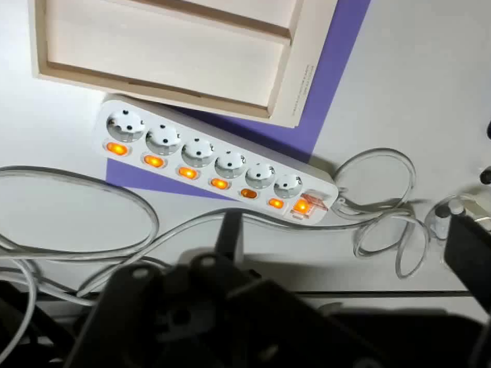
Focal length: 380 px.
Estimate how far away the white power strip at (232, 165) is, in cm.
48.4
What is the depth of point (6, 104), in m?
0.418
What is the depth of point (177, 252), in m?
0.587
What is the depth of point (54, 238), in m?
0.529
